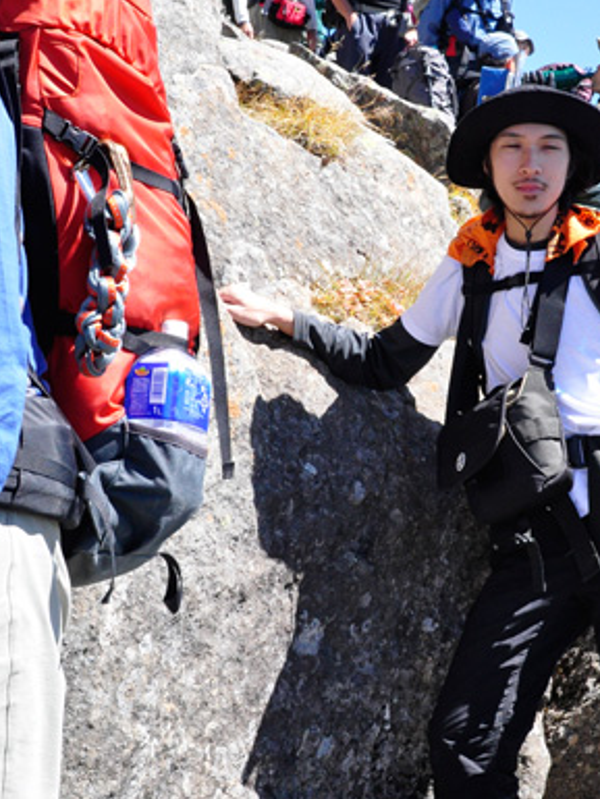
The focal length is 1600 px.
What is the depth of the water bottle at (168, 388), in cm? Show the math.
Opposite edges: (169, 334), (169, 443)
True span ≈ 29.0 cm
Apparent span = 443 − 334 = 109 px
Depth = focal length × true span / apparent span = 1600 × 29.0 / 109 = 425.7 cm
